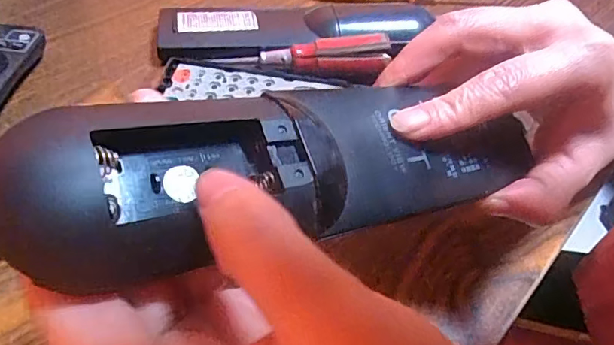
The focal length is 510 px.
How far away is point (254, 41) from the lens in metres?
0.340

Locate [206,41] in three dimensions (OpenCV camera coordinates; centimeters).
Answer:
(-6.7, -8.7, 33.7)

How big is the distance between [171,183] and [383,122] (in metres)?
0.079

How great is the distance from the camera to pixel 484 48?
19.3cm

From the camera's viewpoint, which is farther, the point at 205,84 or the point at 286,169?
the point at 205,84

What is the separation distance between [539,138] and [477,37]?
52mm

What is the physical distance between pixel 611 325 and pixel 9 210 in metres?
0.271

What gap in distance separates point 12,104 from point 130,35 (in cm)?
9.6

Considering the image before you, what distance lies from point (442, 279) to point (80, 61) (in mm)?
260

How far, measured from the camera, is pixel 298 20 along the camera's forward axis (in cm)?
35.8

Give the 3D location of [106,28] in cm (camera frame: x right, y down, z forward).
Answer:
(-14.2, -10.2, 35.9)

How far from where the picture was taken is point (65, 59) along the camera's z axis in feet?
1.086

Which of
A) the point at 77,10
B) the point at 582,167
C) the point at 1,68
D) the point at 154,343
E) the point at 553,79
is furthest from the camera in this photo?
the point at 77,10

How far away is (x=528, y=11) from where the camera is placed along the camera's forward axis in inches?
7.56

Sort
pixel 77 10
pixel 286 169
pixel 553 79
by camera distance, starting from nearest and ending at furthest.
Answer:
pixel 286 169 → pixel 553 79 → pixel 77 10

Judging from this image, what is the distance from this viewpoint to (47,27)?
1.144ft

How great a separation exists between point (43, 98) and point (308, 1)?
21.6 cm

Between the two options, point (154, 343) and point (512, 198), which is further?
point (512, 198)

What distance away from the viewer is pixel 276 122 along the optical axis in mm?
147

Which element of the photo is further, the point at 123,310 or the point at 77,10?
the point at 77,10

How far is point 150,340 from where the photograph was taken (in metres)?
0.113

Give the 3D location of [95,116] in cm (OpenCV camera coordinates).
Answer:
(-5.2, -1.4, 12.6)

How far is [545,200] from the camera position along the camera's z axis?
7.73 inches
